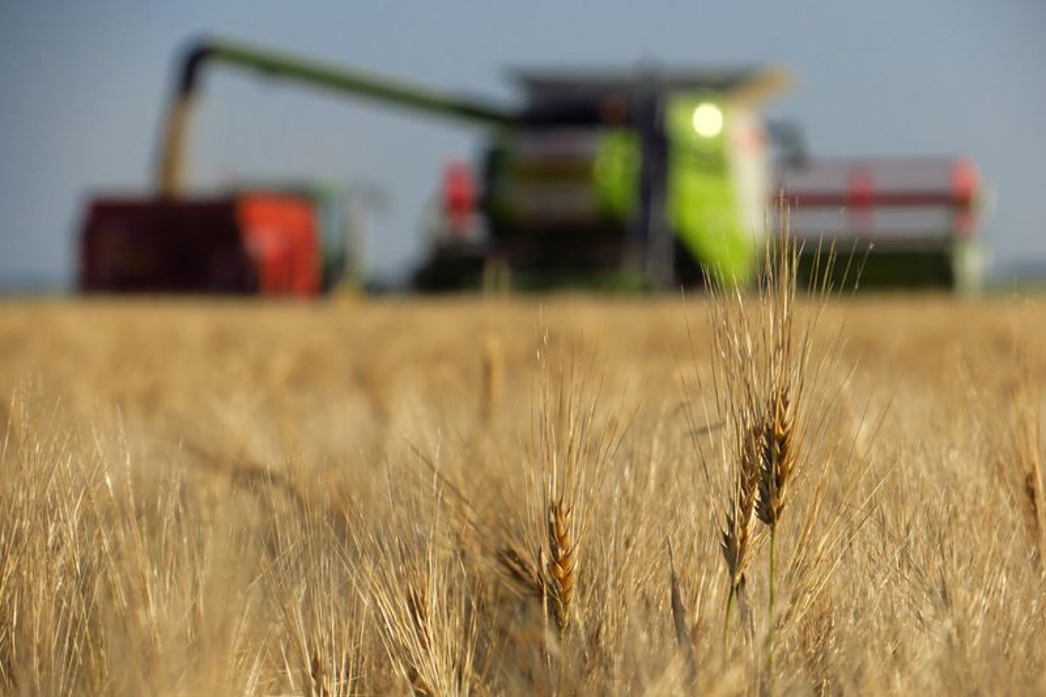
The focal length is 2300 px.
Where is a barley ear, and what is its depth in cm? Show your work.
Position in the image: (561, 564)
Edge pixels: (558, 500), (562, 634)
Span in pixels = sqrt((562 - 558)^2 + (634 - 500)^2) = 134 px
Physical span ≈ 7.5 cm
Depth = focal length * physical span / span in pixels = 2300 * 7.5 / 134 = 128.7 cm
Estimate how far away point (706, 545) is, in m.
1.299
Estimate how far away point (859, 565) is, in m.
1.303
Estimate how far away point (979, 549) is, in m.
1.301
